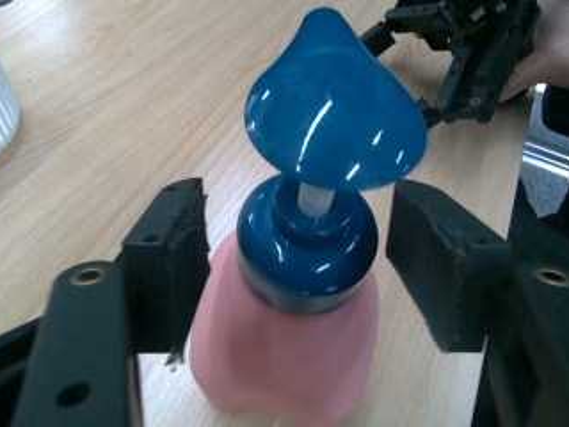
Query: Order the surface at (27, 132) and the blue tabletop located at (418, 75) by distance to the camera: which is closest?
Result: No blue tabletop in view.
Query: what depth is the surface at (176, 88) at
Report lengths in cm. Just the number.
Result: 32.0
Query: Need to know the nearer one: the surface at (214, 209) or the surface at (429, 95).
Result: surface at (214, 209)
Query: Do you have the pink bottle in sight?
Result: Yes.
